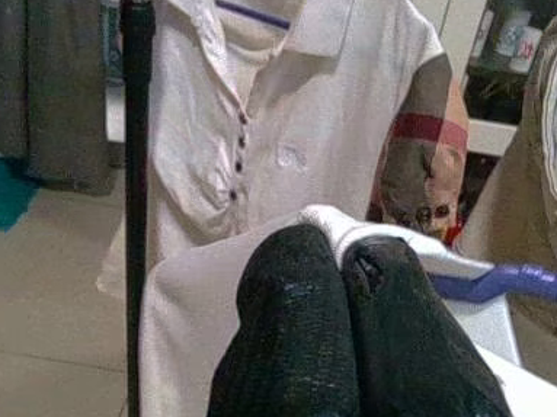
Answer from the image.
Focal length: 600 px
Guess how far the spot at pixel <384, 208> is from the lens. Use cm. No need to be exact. Its depth is about 47cm.
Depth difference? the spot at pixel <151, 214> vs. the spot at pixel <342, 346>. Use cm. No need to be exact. I'd say 59cm.
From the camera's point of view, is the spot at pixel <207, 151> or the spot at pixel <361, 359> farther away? The spot at pixel <207, 151> is more distant.
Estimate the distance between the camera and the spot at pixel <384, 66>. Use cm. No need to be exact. I'd say 44cm.
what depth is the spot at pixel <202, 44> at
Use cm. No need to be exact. 54cm, roughly.
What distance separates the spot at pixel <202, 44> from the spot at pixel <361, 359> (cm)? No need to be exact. That's roughly 51cm.
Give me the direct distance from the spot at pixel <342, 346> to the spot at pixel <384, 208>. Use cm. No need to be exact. Somewhere around 42cm.
